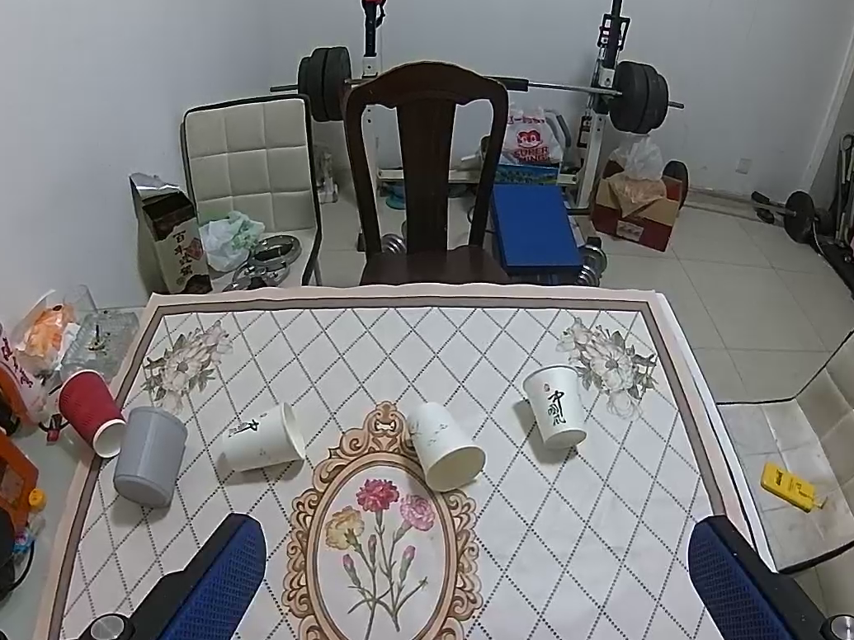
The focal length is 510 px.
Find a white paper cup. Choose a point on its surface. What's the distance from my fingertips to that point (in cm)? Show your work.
Where the fingertips would meet: at (480, 513), depth ≈ 12.9 cm
White paper cup: at (551, 391), depth ≈ 62.0 cm
Ahead = object depth - fingertip depth = 62.0 - 12.9 = 49.1 cm
Right of the fingertips ≈ 9.2 cm
Down from the fingertips ≈ -1.4 cm
Straight-line distance = sqrt(ahead^2 + right^2 + down^2) = sqrt(49.1^2 + 9.2^2 + (-1.4)^2) = 50.0 cm
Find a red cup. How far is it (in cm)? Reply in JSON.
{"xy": [88, 406], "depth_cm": 53.9}
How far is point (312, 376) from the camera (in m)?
0.689
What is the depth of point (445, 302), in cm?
80.5
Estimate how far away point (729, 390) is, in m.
1.728
